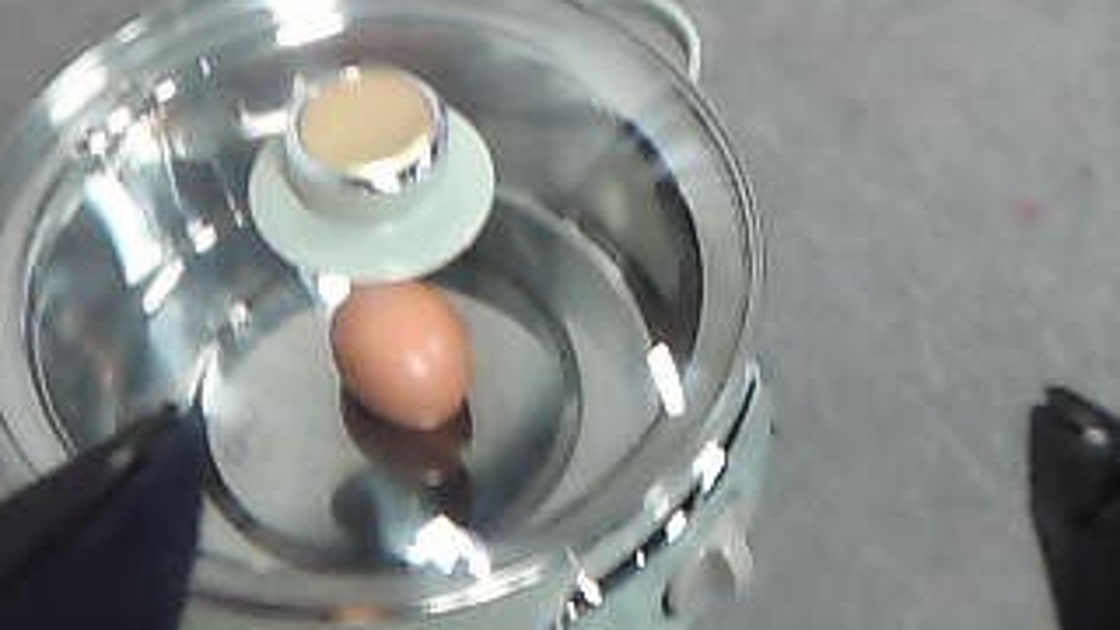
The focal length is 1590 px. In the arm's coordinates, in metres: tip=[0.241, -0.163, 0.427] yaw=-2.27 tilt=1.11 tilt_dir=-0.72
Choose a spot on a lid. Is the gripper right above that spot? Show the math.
Lid: pixel (313, 127)
Where the gripper would land: below the image
Error right in the image ≈ -0.078 m
Error up in the image ≈ 0.235 m
Image right, in the arm's axes = (cos(yaw), sin(yaw)) = (cos(-2.27), sin(-2.27)) = (-0.644, -0.765)
Image up, in the arm's axes = (-sin(yaw), cos(yaw)) = (0.765, -0.644)
Move = error right · image right + error up · image up = -0.078 · (-0.644, -0.765) + 0.235 · (0.765, -0.644) = (0.230, -0.092) m
Target = tip + move = (0.241, -0.163) + (0.230, -0.092) = (0.471, -0.255) m
Distance to move = √(0.230² + (-0.092)²) = 0.248 m
Lined up (within 0.02 m)? 0.248 ≥ 0.02, so no
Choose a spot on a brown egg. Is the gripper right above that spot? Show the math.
Brown egg: pixel (397, 334)
Where the gripper would land: below the image
Error right in the image ≈ -0.063 m
Error up in the image ≈ 0.240 m
Image right, in the arm's axes = (cos(yaw), sin(yaw)) = (cos(-2.27), sin(-2.27)) = (-0.644, -0.765)
Image up, in the arm's axes = (-sin(yaw), cos(yaw)) = (0.765, -0.644)
Move = error right · image right + error up · image up = -0.063 · (-0.644, -0.765) + 0.240 · (0.765, -0.644) = (0.224, -0.106) m
Target = tip + move = (0.241, -0.163) + (0.224, -0.106) = (0.465, -0.269) m
Distance to move = √(0.224² + (-0.106)²) = 0.248 m
Lined up (within 0.02 m)? 0.248 ≥ 0.02, so no
